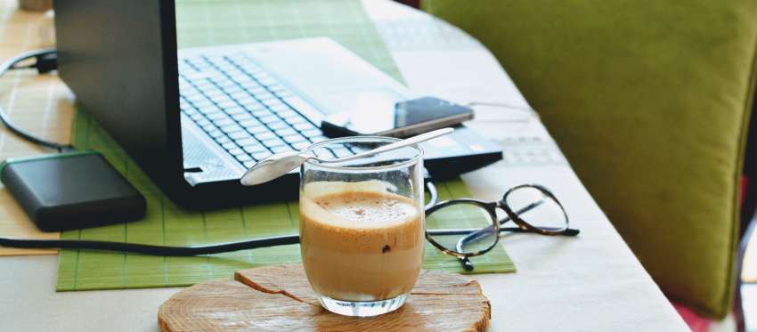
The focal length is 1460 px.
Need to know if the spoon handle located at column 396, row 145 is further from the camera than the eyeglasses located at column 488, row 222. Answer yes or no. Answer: no
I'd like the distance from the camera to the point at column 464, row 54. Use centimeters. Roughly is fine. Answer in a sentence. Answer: Relative to the camera, the point at column 464, row 54 sits at a depth of 137 centimeters.
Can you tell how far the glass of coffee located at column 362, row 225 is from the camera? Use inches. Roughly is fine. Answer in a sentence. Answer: The glass of coffee located at column 362, row 225 has a depth from the camera of 32 inches.
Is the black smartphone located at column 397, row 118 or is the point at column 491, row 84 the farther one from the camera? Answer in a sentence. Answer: Of the two, the black smartphone located at column 397, row 118 and the point at column 491, row 84, the farther is the point at column 491, row 84.
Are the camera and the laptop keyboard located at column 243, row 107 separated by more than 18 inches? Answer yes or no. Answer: yes
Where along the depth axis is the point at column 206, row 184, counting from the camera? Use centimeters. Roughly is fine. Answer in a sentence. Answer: The distance from the camera to the point at column 206, row 184 is 97 centimeters.
